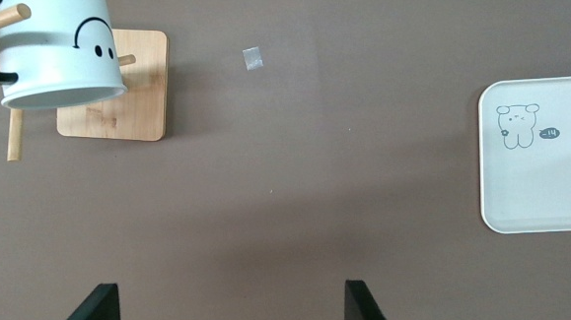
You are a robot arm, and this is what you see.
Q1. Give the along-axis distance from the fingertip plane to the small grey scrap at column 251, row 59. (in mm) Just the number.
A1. 409

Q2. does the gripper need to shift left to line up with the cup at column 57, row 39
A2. Yep

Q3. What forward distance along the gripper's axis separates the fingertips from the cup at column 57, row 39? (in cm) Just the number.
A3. 12.9

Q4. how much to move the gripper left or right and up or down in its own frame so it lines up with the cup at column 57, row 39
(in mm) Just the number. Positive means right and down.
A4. -139, -130

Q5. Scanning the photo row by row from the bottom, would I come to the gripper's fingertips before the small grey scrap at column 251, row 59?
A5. Yep

